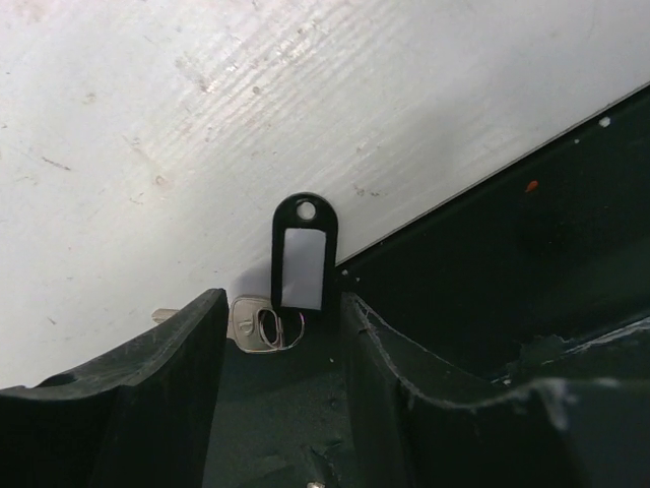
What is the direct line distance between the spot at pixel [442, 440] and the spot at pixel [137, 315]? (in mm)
Approx. 151 mm
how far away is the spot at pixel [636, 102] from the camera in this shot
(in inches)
Approx. 4.9 in
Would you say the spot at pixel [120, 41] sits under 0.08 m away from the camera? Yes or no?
No
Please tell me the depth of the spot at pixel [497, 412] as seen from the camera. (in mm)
Approx. 39 mm
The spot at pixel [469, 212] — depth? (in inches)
Approx. 5.5 in
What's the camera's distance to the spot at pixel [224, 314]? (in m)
Approx. 0.141 m
